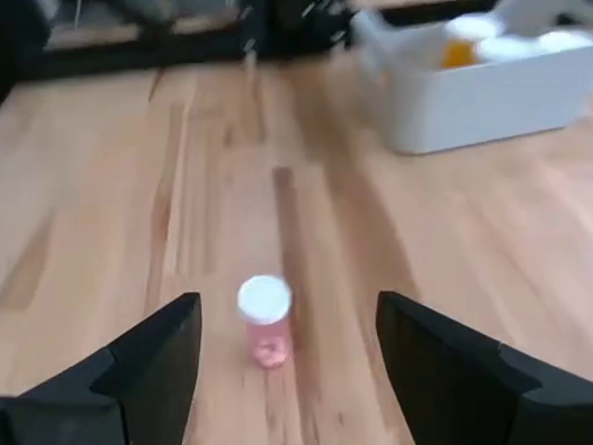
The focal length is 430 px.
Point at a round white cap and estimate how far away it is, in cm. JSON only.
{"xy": [265, 295], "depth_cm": 21.5}
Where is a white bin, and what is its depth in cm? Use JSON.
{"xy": [439, 110], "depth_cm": 33.4}
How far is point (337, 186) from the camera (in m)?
0.354
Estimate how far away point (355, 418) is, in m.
0.227
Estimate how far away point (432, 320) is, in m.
0.086
